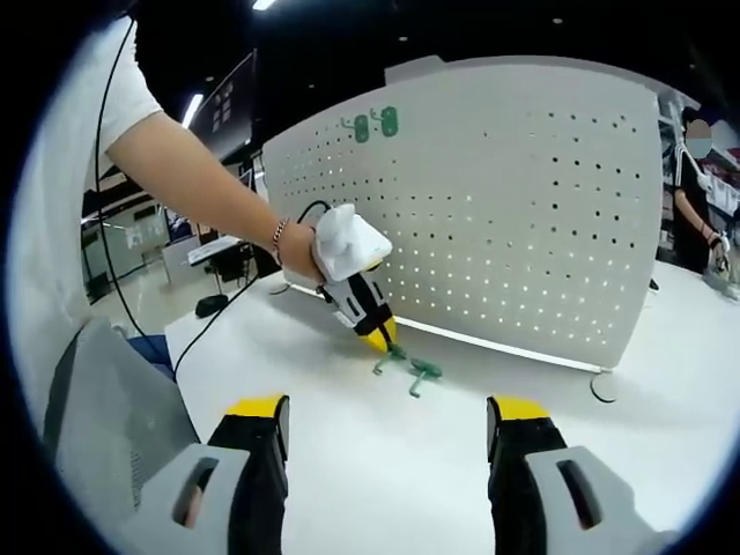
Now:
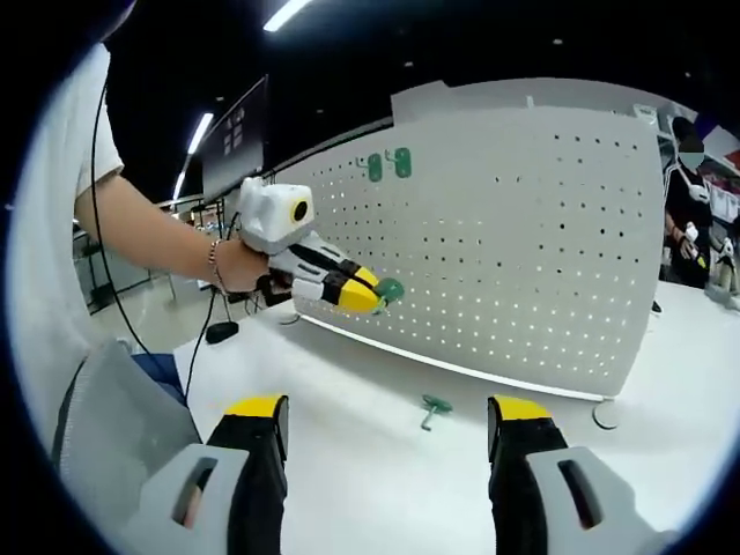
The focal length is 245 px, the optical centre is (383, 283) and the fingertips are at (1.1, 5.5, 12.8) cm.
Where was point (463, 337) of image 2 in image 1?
[453, 299]
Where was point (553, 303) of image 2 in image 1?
[547, 264]
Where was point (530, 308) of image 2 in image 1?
[523, 268]
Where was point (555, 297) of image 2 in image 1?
[550, 258]
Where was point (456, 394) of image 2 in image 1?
[446, 359]
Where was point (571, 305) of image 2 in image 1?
[567, 267]
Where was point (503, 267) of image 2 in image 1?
[494, 225]
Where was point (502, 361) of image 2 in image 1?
[494, 325]
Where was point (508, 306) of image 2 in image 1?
[500, 267]
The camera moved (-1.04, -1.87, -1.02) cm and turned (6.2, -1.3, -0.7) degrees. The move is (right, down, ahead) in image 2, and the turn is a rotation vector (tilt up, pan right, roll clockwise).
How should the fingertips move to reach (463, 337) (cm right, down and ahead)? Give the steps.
Same point in image 1: (453, 299)
Lens distortion: too large to triangulate
Estimated depth: about 33.9 cm
Right of the camera: about 11.6 cm
Down from the camera: about 7.8 cm
Offset = (right, down, depth) - fingertips = (11.6, 7.8, 33.9) - (1.1, 5.5, 12.8) = (10.5, 2.3, 21.1) cm
Would closing now pinch that exact spot? no
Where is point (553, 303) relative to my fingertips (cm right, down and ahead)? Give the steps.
Same point in image 1: (547, 264)
Lens distortion: too large to triangulate
Estimated depth: about 24.5 cm
Right of the camera: about 20.6 cm
Down from the camera: about 2.4 cm
Offset = (right, down, depth) - fingertips = (20.6, 2.4, 24.5) - (1.1, 5.5, 12.8) = (19.5, -3.1, 11.7) cm
Would closing now pinch that exact spot? no
